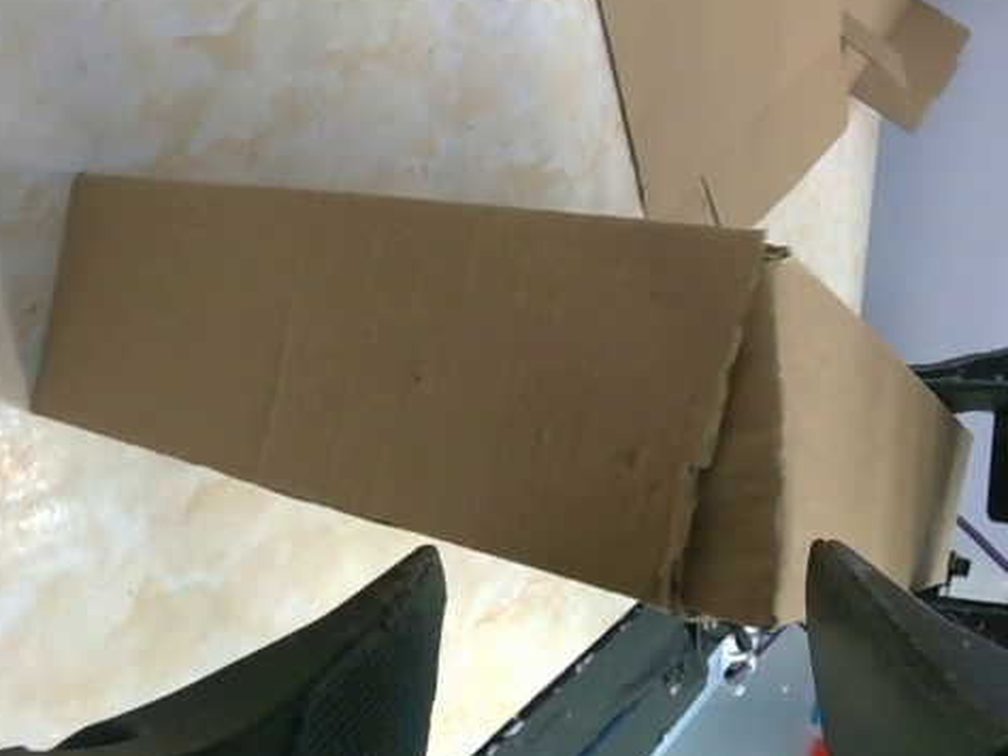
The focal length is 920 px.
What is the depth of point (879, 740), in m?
0.100
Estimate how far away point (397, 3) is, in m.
0.300
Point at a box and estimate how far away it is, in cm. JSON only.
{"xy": [393, 392], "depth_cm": 17.3}
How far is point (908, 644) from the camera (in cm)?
10.0
